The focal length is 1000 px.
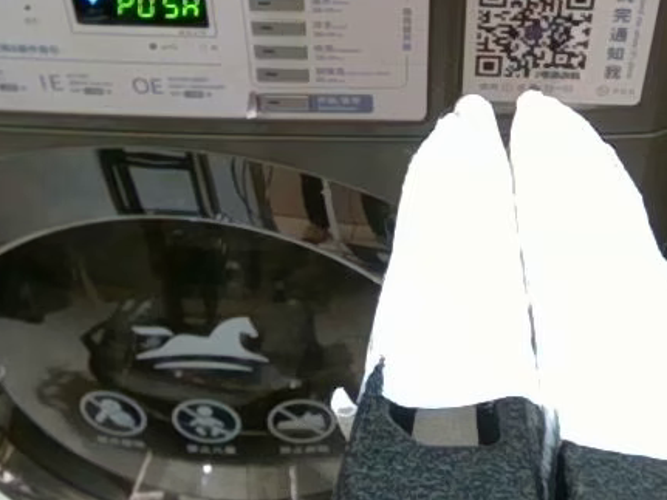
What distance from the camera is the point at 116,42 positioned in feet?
1.796

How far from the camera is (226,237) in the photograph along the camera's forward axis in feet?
2.235

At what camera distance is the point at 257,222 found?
0.660 meters

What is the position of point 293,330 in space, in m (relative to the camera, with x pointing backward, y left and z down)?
(-0.747, 0.028, 0.057)

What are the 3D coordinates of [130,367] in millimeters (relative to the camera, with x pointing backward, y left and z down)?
(-795, 152, 88)

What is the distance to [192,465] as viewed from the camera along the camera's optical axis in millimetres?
874

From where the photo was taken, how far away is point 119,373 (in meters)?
0.799

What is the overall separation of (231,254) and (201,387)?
153 millimetres

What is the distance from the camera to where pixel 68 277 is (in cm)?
72.6

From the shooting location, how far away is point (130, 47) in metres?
0.550

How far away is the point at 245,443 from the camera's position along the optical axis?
0.847 metres

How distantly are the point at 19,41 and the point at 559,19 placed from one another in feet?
0.950

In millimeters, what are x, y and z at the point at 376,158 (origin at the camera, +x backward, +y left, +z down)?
(-597, -26, -54)

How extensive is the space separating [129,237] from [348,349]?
0.180 m

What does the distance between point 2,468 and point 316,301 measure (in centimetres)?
34.3

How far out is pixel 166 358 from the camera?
0.782 m
